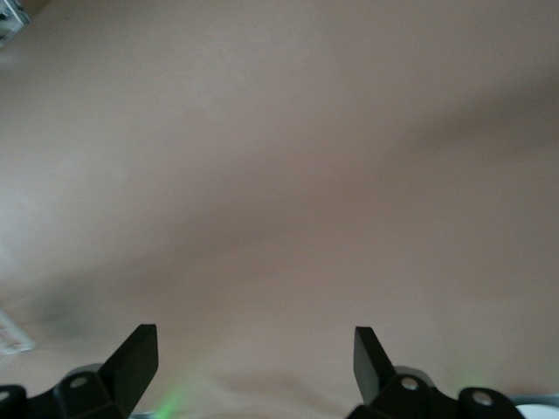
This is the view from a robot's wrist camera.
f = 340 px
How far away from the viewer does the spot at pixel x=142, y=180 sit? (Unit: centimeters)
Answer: 58
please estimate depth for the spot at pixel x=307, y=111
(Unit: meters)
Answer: 0.45
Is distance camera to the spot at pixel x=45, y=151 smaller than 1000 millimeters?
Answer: yes
